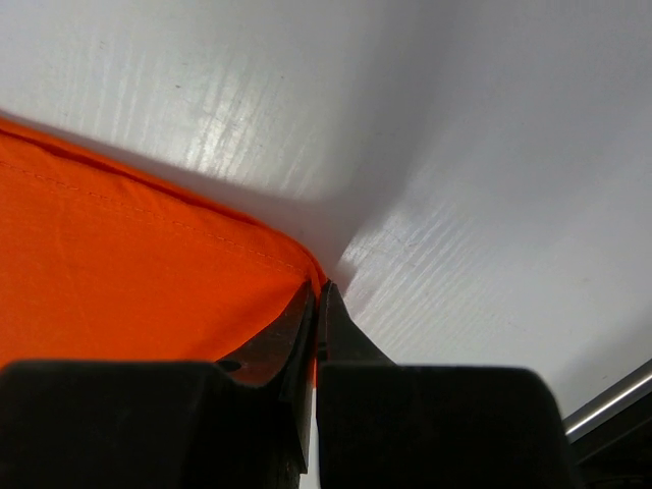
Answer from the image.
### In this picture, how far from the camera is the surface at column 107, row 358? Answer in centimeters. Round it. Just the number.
18

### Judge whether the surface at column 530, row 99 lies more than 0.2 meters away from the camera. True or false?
False.

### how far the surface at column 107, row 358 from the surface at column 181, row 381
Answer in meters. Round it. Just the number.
0.18

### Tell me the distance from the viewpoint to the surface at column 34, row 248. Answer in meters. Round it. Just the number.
0.15

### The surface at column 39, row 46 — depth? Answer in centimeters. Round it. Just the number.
12

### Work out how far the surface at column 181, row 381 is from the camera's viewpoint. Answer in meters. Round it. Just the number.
0.03

